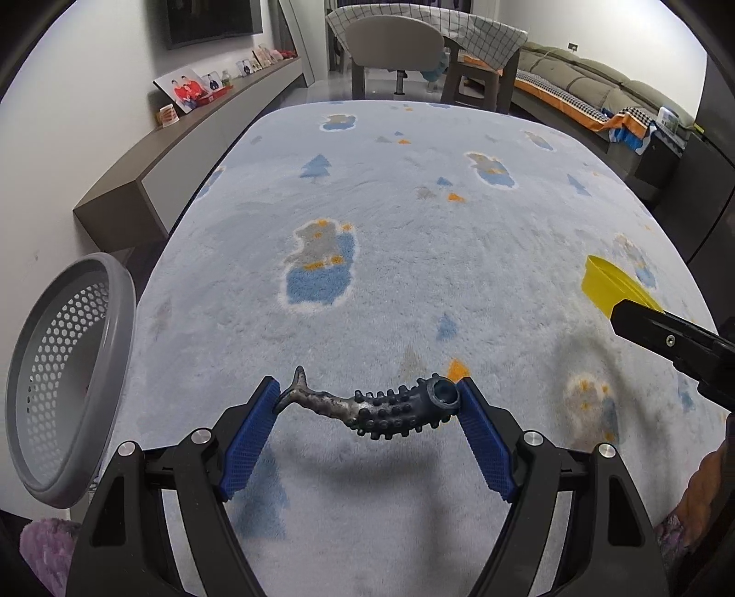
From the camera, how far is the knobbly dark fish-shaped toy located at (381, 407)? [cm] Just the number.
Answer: 10.3
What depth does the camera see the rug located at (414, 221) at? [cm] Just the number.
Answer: 22.3
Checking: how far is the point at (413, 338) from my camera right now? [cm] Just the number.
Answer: 16.4
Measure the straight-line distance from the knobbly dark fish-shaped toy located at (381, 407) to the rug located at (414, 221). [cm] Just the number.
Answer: 16.6
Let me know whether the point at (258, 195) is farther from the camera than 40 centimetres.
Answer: no
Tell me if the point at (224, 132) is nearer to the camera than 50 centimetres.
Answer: no
